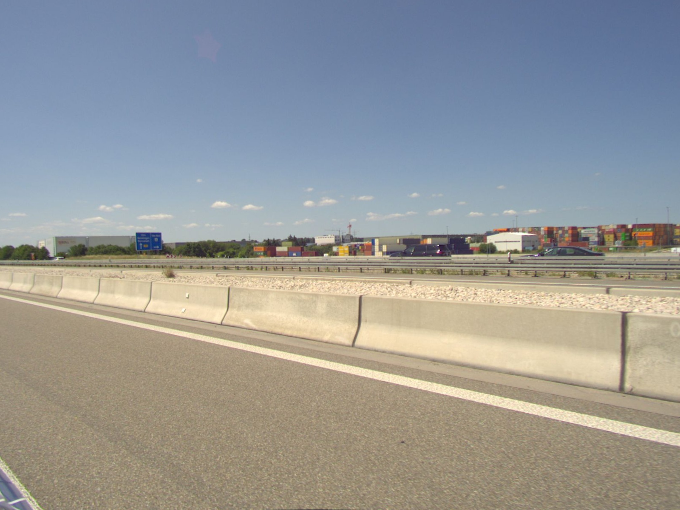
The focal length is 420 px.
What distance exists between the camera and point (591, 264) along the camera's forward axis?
75.8 ft

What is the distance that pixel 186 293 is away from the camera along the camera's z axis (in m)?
10.1

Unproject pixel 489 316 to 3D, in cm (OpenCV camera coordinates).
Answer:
(192, 77, 560)

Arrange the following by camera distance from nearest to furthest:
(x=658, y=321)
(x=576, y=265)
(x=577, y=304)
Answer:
1. (x=658, y=321)
2. (x=577, y=304)
3. (x=576, y=265)

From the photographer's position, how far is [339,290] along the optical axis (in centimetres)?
838

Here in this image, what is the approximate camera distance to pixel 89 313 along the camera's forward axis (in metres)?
11.2

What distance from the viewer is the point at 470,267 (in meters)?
24.7

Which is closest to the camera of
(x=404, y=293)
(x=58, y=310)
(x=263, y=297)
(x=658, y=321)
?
(x=658, y=321)

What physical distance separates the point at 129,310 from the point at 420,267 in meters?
18.6

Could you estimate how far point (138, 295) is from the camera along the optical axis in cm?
1163

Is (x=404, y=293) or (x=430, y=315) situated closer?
(x=430, y=315)

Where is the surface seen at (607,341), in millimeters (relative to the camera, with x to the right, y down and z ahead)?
(2903, 914, 4777)

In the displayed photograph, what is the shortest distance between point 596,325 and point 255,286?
6.99 meters

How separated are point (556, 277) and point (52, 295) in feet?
75.0

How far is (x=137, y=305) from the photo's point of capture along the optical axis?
37.5 ft

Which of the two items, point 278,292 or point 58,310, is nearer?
point 278,292

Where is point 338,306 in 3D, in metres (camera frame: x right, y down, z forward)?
(-0.04, 0.84, 7.16)

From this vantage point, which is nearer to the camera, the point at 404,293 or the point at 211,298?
the point at 404,293

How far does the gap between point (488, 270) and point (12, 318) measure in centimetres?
2285

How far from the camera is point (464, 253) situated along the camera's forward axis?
1283 inches

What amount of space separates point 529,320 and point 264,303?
4808mm

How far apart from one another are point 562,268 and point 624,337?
18843 millimetres

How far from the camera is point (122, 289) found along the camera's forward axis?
12.3 m
